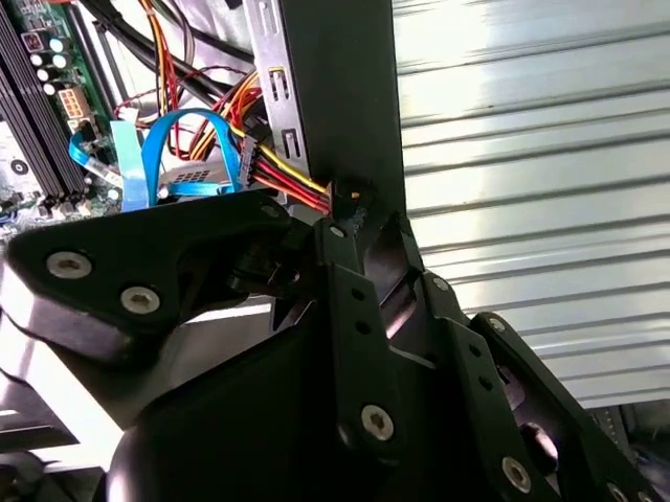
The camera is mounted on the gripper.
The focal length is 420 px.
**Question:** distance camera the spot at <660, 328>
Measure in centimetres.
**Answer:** Its depth is about 43.5 centimetres.

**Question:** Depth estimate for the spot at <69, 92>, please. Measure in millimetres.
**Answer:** It's 279 millimetres away.

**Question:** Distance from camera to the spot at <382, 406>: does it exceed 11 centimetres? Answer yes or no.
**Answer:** No

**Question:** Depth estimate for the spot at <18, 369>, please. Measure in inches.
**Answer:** Looks like 2.9 inches.

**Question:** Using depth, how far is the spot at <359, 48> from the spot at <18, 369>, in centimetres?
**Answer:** My estimate is 13.0 centimetres.

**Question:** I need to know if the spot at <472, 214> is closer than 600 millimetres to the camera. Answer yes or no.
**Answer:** Yes

